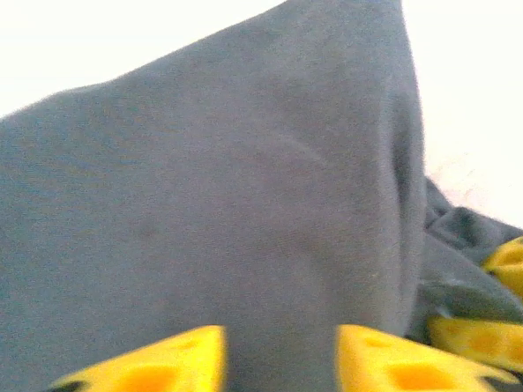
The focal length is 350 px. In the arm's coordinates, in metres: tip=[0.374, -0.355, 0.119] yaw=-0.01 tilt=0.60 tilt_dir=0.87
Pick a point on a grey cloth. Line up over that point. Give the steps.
Grey cloth: pixel (234, 184)
Where the gripper would land: (231, 301)
Error right in the picture ~ 0.005 m
Error up in the picture ~ 0.047 m
Picture right, in the arm's axes = (cos(yaw), sin(yaw)) = (cos(-0.01), sin(-0.01)) = (1.000, -0.010)
Picture up, in the arm's axes = (-sin(yaw), cos(yaw)) = (0.010, 1.000)
Move = error right * picture right + error up * picture up = 0.005 * (1.000, -0.010) + 0.047 * (0.010, 1.000) = (0.005, 0.047) m
Goal = tip + move = (0.374, -0.355) + (0.005, 0.047) = (0.379, -0.308) m
Distance to move = sqrt(0.005**2 + 0.047**2) = 0.047 m
Lined up already (within 0.02 m)? 0.047 >= 0.02, so no
